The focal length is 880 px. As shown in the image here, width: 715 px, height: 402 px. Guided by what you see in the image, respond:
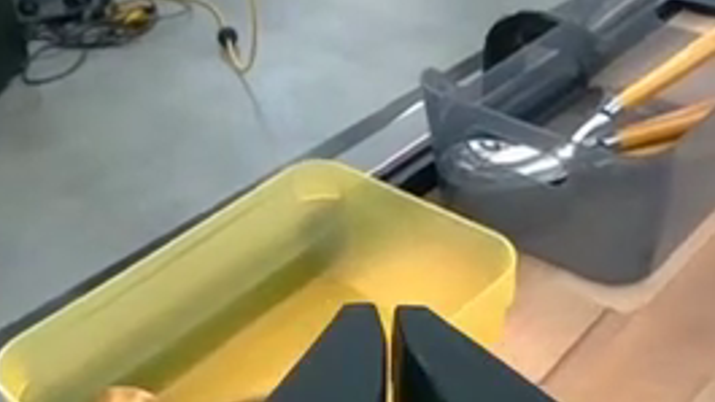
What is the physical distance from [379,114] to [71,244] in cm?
84.0

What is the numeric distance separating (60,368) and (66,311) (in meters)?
0.025

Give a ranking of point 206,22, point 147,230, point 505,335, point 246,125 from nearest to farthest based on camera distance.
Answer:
point 505,335 < point 147,230 < point 246,125 < point 206,22

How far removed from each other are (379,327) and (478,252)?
0.282 m

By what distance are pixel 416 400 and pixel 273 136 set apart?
7.061 feet

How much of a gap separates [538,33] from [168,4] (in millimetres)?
2559

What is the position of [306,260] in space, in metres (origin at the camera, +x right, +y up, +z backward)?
(-0.027, -0.030, -0.442)

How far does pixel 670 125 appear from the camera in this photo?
1.607 feet

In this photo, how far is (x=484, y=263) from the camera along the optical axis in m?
0.374

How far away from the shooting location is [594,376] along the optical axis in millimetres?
389

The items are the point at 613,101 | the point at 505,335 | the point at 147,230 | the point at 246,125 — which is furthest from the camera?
the point at 246,125

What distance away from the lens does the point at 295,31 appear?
2.734 metres

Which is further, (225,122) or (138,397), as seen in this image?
(225,122)

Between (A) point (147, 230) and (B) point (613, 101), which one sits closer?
(B) point (613, 101)

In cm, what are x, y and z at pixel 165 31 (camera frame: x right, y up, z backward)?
(-62.6, 55.4, -280.7)

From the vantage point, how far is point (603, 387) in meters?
0.383

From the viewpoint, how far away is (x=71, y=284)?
5.891 ft

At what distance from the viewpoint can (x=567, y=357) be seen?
0.399 m

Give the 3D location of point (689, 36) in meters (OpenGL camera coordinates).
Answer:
(0.202, 0.101, -0.545)

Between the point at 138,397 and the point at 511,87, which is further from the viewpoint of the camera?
the point at 511,87

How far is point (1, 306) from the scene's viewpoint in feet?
5.752

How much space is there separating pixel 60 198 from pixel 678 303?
1.862m

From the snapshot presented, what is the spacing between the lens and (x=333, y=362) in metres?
0.086
